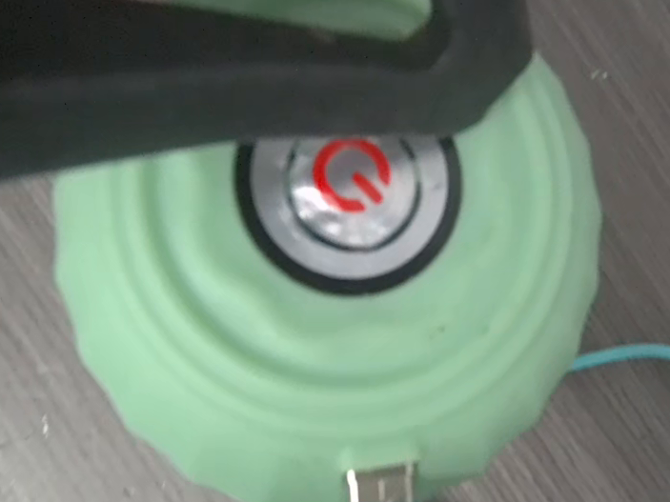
In this image, the depth of the spot at pixel (447,350) is roughly 7.9 cm.
The camera sees the spot at pixel (232,241) at a depth of 7.8 cm.
The spot at pixel (391,137) appears at a camera distance of 8.1 cm.
